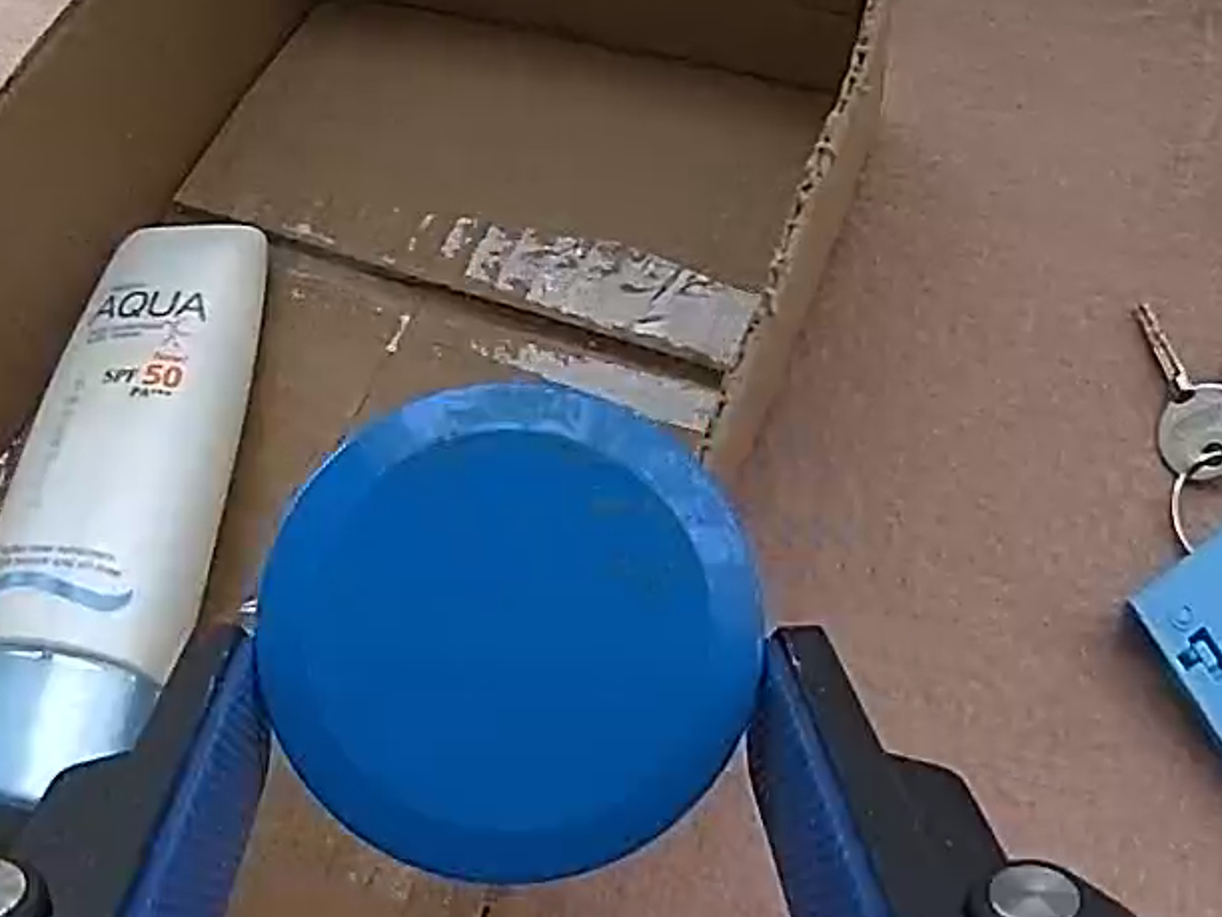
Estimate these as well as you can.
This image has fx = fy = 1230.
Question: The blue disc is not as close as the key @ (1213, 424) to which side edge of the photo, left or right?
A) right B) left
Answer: A

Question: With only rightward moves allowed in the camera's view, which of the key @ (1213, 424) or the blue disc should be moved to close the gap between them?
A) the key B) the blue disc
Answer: B

